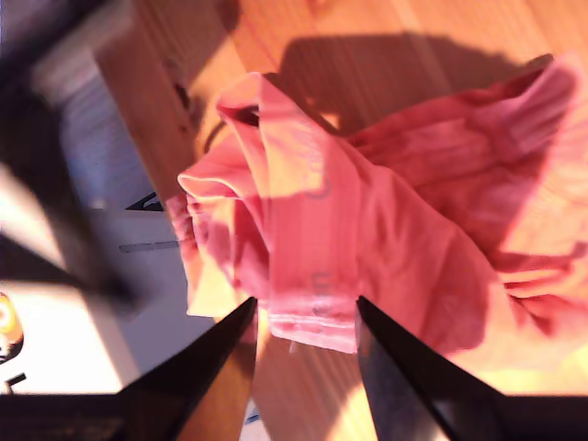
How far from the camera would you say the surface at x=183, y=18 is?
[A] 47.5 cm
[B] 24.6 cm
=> [B]
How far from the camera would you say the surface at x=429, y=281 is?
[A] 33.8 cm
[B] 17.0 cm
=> [B]
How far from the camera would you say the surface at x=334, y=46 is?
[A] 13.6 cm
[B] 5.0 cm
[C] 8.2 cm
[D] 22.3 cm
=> [D]
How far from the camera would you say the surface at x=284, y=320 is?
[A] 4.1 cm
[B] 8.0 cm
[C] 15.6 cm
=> [C]
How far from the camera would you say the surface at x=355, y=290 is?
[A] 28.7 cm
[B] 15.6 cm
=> [B]
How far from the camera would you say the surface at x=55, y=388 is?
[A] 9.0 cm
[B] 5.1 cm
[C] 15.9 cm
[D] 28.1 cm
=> [D]
